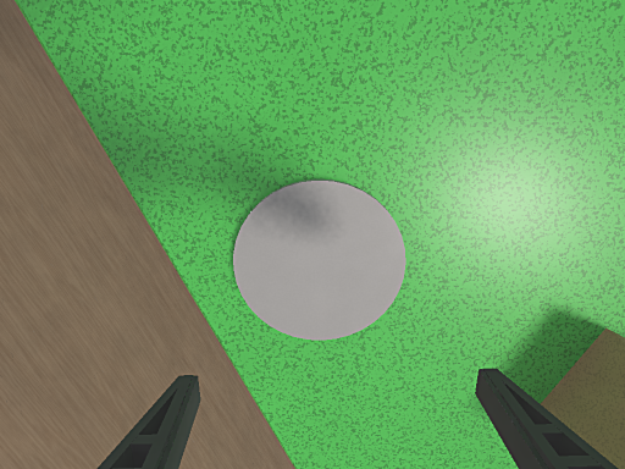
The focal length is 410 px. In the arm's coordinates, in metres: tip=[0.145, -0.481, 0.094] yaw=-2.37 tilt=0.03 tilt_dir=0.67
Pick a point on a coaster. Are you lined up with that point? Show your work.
Coaster: pixel (319, 259)
Where the gripper would land: (328, 265)
Gap right in the picture ≈ -0.005 m
Gap up in the picture ≈ 0.003 m
Picture right, in the arm's axes = (cos(yaw), sin(yaw)) = (cos(-2.37), sin(-2.37)) = (-0.717, -0.697)
Picture up, in the arm's axes = (-sin(yaw), cos(yaw)) = (0.697, -0.717)
Move = gap right × picture right + gap up × picture up = -0.005 × (-0.717, -0.697) + 0.003 × (0.697, -0.717) = (0.006, 0.001) m
New position = tip + move = (0.145, -0.481) + (0.006, 0.001) = (0.151, -0.480) m
Length of the move = √(0.006² + 0.001²) = 0.006 m
Lined up (within 0.02 m)? 0.006 < 0.02, so yes
